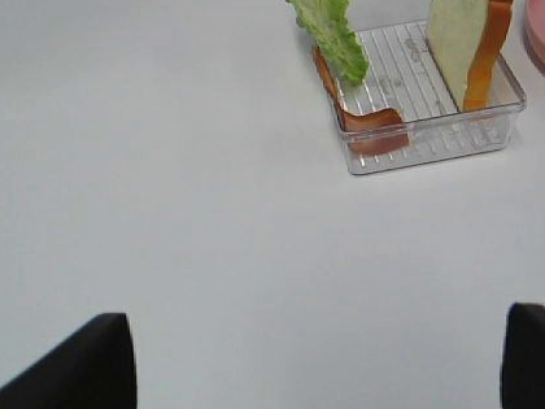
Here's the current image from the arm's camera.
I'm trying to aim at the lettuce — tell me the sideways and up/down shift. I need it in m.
right by 0.014 m, then up by 0.010 m

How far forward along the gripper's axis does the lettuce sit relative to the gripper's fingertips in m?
0.443 m

